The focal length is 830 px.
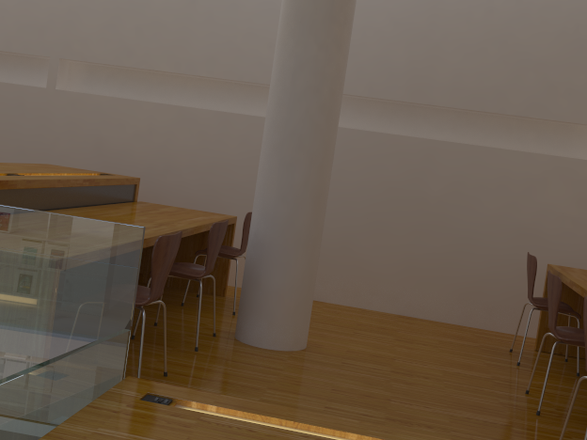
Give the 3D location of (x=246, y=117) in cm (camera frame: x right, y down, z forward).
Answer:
(-37, -82, 663)

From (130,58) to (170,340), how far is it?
9.80ft

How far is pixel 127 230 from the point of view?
300 cm

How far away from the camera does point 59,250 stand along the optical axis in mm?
3019

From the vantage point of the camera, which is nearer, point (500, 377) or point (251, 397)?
point (251, 397)

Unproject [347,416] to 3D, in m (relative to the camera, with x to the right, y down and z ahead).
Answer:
(0.24, 0.86, 3.74)

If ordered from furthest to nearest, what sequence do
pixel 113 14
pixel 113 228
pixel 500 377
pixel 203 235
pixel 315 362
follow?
pixel 113 14 > pixel 203 235 > pixel 500 377 > pixel 315 362 > pixel 113 228

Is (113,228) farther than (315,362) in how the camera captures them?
No

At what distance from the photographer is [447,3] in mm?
6364

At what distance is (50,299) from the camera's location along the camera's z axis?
3033 millimetres

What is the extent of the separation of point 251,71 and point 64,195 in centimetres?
223

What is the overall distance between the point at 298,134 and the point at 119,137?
2584 mm

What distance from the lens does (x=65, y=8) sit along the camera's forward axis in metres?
6.80

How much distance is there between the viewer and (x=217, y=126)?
6.67 meters

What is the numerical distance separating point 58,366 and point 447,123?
4709 mm

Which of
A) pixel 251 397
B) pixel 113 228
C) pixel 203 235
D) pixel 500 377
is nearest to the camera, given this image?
pixel 113 228

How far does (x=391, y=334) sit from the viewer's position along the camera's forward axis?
5738 millimetres

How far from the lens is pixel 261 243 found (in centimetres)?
476

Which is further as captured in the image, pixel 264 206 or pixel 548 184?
pixel 548 184

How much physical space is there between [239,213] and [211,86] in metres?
1.11

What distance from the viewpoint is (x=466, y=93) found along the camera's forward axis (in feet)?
20.9

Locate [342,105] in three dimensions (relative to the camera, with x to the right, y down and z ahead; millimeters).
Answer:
(398, -925, 6737)

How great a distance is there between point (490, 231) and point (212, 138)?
90.2 inches
